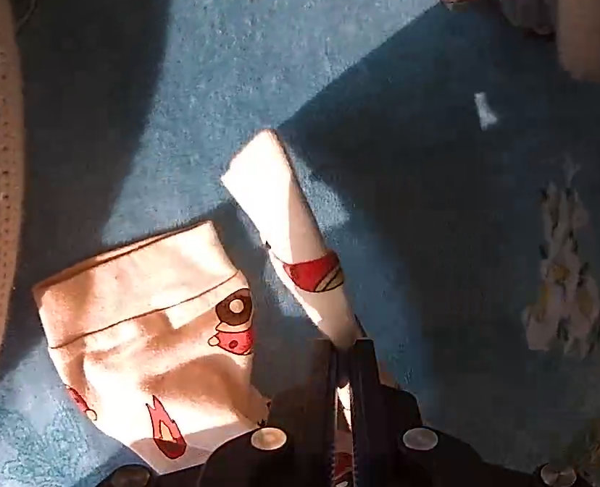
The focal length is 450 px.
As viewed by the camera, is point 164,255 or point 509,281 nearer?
point 164,255

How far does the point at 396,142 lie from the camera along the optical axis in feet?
0.968

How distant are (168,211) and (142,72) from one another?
7.8cm

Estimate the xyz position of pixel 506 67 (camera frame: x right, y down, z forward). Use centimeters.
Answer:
(17.5, -15.0, 33.1)

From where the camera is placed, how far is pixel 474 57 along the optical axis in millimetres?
314

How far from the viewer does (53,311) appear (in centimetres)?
21.1

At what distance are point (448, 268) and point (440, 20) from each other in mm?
193

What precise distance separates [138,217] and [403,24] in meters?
0.218

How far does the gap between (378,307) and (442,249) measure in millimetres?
68

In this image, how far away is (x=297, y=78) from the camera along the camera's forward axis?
0.845 ft

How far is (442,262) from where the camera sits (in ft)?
1.082

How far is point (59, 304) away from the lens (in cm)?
21.2

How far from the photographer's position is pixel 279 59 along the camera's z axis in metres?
0.251

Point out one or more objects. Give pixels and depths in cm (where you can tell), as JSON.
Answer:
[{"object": "blue floral blanket", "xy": [257, 72], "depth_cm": 24.7}, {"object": "printed garment", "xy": [156, 346]}]

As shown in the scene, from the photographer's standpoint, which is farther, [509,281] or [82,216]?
[509,281]

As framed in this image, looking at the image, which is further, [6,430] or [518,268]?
[518,268]

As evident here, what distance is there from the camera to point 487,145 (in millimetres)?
332

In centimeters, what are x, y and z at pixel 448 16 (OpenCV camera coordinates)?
(11.1, -17.4, 29.7)
